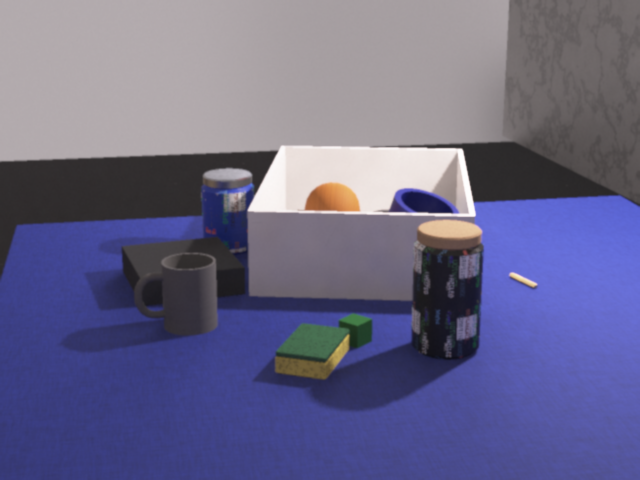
[request] Depth reading at the block at pixel (357, 329), in m? Tell me briefly.
[reply] Seen from the camera, the block at pixel (357, 329) lies at a depth of 1.30m.
[request] Depth reading at the surface at (605, 476), in m? Tell me briefly.
[reply] Seen from the camera, the surface at (605, 476) lies at a depth of 1.02m.
[request] Depth reading at the surface at (214, 370), in m? Tell me briefly.
[reply] Seen from the camera, the surface at (214, 370) lies at a depth of 1.25m.
[request] Depth reading at the sponge at pixel (312, 351), in m? Tell me briefly.
[reply] Seen from the camera, the sponge at pixel (312, 351) lies at a depth of 1.24m.
[request] Depth reading at the surface at (260, 161), in m? Tell me briefly.
[reply] Seen from the camera, the surface at (260, 161) lies at a depth of 5.95m.
[request] Depth reading at the jar at pixel (447, 289), in m? Tell me briefly.
[reply] Seen from the camera, the jar at pixel (447, 289) lies at a depth of 1.25m.
[request] Estimate the camera's range to the surface at (198, 464). [m] Tell me briefly.
[reply] The camera is separated from the surface at (198, 464) by 1.04m.
[request] Is the surface at (268, 175) nearer than 0.7m to the camera or not?
[reply] No
